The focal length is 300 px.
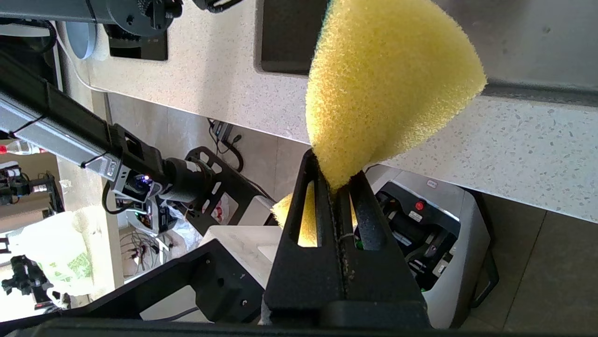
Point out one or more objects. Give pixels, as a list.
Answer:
- yellow sponge (387, 84)

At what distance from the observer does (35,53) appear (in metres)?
1.046

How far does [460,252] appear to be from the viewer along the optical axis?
0.953m

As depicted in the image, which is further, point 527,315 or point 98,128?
point 527,315

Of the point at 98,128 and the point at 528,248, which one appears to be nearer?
the point at 98,128

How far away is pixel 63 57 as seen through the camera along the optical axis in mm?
1097

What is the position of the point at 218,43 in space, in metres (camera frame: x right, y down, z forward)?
(-0.157, -0.237, 0.566)

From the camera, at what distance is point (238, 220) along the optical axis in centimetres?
59.1

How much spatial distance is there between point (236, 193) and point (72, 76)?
916mm

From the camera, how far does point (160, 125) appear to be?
7.896ft

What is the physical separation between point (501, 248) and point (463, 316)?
0.280 m

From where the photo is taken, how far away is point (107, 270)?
1256 millimetres

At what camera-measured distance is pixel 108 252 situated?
121.2 cm

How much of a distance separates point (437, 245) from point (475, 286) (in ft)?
0.549

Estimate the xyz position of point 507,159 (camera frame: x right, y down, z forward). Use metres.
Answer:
(0.211, -0.010, 0.307)

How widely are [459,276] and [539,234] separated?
32.1cm

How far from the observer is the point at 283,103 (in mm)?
487

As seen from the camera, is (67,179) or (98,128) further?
(67,179)
